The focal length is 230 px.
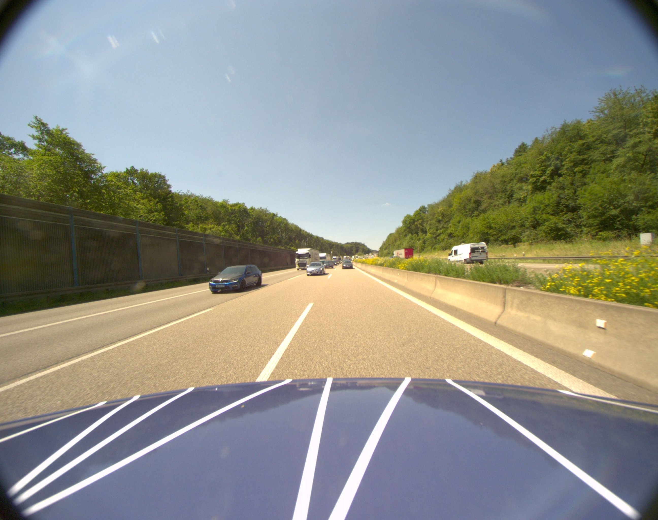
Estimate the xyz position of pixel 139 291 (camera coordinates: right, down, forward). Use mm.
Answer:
(-12295, 1885, 14897)

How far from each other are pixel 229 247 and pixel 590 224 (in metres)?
45.4

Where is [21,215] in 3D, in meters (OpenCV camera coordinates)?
(-14.11, -2.13, 10.58)

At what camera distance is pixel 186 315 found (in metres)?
7.85

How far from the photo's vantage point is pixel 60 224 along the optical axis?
11976mm

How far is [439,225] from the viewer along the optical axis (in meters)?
78.1

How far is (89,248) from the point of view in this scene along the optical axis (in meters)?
13.3

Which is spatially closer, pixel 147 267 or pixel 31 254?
pixel 31 254

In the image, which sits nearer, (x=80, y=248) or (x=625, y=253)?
(x=80, y=248)

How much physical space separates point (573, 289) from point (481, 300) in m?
1.71

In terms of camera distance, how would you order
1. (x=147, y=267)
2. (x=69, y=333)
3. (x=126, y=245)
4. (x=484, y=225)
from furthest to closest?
(x=484, y=225), (x=147, y=267), (x=126, y=245), (x=69, y=333)

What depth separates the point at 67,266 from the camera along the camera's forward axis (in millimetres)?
12143

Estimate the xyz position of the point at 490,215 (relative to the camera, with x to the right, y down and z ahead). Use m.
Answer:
(31.35, -9.16, 45.21)

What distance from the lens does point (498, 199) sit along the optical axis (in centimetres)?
5116

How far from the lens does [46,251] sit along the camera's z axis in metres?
11.3

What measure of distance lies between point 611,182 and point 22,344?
42575mm

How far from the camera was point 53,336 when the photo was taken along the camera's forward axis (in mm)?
6031

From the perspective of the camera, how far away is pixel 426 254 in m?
71.9

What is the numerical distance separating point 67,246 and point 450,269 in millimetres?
18826

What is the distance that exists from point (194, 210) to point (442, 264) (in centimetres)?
7239

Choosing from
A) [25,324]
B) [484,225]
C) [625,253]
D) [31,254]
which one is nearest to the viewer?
[25,324]

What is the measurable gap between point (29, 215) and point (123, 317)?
28.7ft

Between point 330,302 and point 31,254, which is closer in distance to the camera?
point 330,302
